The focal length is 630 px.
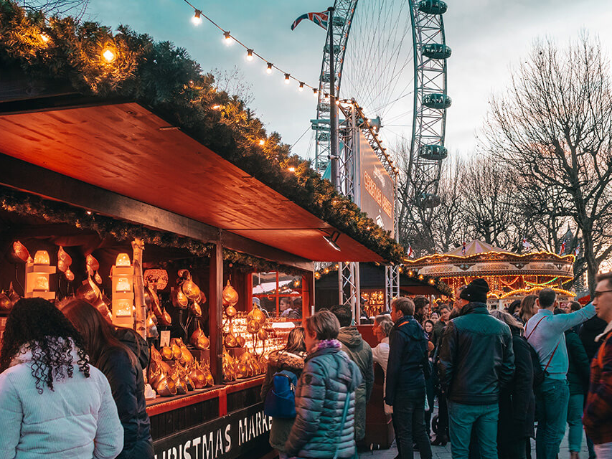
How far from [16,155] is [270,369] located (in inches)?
91.0

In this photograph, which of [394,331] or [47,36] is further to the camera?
[394,331]

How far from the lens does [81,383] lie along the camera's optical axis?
266cm

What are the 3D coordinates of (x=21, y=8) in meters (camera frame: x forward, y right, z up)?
(2.93, -1.28, 1.00)

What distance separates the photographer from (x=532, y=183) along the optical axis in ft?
75.5

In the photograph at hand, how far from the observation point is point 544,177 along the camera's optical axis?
852 inches

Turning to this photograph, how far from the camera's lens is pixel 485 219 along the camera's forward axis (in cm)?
3195

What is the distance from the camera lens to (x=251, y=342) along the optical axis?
900 cm

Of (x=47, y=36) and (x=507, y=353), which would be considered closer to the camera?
(x=47, y=36)

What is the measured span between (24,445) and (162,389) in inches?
140

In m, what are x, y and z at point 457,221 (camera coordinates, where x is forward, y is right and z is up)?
(33.42, 8.12, 0.44)

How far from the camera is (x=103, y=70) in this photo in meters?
2.86

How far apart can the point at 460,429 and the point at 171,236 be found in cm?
363

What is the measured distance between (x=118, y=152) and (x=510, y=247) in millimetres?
31224

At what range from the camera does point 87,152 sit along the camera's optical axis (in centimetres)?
411

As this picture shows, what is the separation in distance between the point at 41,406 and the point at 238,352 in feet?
19.7

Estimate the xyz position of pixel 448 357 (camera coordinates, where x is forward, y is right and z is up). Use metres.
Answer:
(5.02, 1.15, -1.03)

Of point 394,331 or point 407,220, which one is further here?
point 407,220

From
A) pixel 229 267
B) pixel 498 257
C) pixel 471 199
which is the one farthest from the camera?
pixel 471 199

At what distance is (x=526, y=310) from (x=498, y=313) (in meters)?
0.49

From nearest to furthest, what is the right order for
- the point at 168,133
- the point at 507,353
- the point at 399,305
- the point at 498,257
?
the point at 168,133 → the point at 507,353 → the point at 399,305 → the point at 498,257

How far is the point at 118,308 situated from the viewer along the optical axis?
654 centimetres

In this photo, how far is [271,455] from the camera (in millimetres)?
7466
